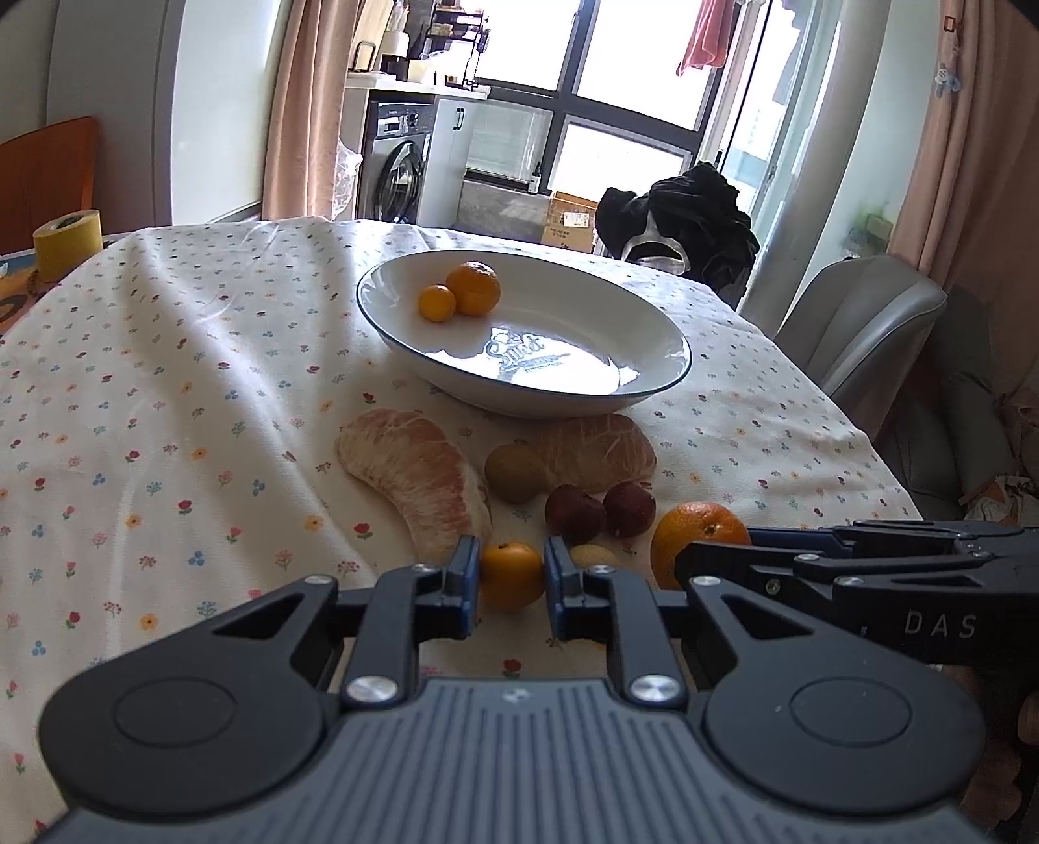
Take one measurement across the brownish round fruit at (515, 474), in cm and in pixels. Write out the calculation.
True size ≈ 2.7 cm
Endpoints: (500, 446), (529, 500)
Size in pixels = √((529 - 500)² + (500 - 446)²) = 61 px
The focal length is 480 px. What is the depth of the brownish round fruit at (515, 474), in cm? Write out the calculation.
Distance from the camera = focal length · true size / size in pixels = 480 · 2.7 / 61 = 21.2 cm
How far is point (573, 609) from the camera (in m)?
0.096
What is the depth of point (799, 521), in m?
0.250
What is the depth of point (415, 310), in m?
0.310
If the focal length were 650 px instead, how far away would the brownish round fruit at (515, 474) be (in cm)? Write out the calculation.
Distance from the camera = focal length · true size / size in pixels = 650 · 2.7 / 61 = 28.8 cm
